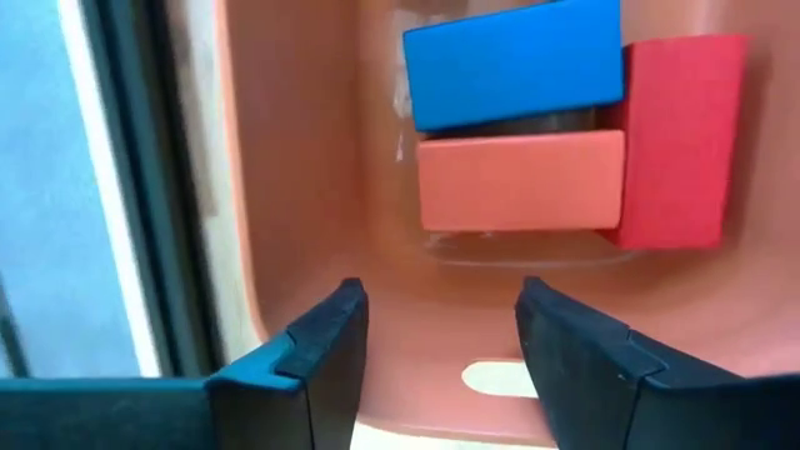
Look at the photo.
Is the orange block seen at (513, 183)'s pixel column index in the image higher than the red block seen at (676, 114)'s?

No

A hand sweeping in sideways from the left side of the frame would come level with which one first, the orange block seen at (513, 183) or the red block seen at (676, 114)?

The orange block

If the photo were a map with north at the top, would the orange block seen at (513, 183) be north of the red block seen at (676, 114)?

No

